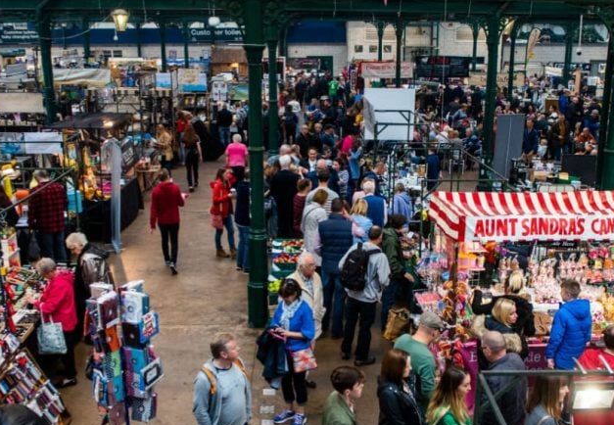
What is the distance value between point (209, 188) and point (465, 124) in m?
8.30

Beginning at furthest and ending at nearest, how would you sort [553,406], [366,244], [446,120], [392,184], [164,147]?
[446,120] → [164,147] → [392,184] → [366,244] → [553,406]

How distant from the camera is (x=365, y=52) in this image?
4572 centimetres

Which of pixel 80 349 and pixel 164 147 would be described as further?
pixel 164 147

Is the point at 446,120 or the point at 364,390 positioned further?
the point at 446,120

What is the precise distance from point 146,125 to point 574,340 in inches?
674

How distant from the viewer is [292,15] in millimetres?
9815

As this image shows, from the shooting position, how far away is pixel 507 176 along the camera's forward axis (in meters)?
13.9

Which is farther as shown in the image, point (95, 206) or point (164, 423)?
point (95, 206)

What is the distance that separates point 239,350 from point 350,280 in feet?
6.11

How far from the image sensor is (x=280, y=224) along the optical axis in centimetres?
1185

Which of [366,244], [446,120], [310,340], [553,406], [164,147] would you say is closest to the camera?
[553,406]

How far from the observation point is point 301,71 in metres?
42.1

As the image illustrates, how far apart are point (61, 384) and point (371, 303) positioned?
3650mm

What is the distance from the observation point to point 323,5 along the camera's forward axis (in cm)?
1762

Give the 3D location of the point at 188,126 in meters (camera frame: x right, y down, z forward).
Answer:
(-3.06, -2.22, 18.58)

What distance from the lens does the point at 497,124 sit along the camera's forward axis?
14.3 metres

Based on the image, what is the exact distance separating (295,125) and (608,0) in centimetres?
1335

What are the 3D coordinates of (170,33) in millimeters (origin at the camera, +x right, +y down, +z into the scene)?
(-8759, -11529, 46414)

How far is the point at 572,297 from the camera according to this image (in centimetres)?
679

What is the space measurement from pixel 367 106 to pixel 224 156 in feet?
27.0

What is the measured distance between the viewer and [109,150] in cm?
1441

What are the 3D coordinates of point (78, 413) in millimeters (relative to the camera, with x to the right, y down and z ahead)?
(-2404, 2125, 7571)
